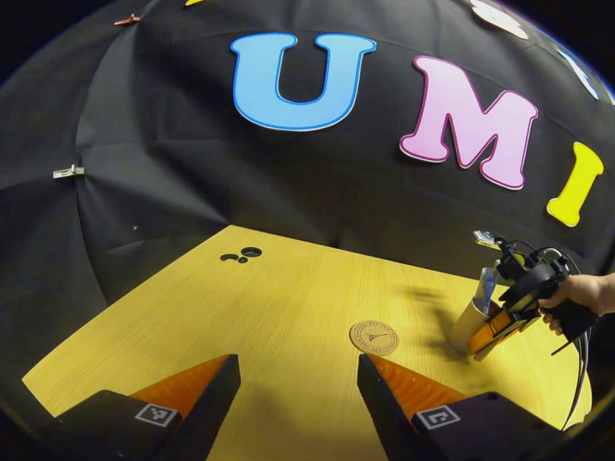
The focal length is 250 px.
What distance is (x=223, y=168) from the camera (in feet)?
1.947

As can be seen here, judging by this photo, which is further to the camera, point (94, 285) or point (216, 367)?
point (94, 285)

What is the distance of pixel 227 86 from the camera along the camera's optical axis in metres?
0.474

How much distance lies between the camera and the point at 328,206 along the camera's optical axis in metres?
0.615

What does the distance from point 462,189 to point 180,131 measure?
0.735 metres

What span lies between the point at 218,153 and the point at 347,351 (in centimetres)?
58.0

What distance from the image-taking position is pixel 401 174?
1.749 ft

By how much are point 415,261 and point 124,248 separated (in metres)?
0.843

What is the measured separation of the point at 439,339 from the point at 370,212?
37.3cm

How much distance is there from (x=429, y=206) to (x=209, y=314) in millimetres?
557

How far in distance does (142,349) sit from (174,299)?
0.137 m

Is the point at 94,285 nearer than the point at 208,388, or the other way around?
the point at 208,388

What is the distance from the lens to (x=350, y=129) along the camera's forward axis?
501 millimetres

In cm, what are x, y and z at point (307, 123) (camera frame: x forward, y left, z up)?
(50.2, -0.1, 27.5)

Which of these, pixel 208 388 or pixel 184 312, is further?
pixel 184 312

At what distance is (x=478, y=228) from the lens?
55.0cm

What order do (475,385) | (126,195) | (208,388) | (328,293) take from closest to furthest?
(208,388) < (475,385) < (328,293) < (126,195)

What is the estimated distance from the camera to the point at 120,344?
0.249 metres

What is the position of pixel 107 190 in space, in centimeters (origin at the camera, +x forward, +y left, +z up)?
(50.4, 54.9, 14.3)

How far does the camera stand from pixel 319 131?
51.4cm

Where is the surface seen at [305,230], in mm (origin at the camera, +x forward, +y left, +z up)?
(669, 4, 0)

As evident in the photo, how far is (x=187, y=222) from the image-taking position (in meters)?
0.651

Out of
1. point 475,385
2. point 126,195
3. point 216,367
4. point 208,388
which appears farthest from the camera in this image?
point 126,195
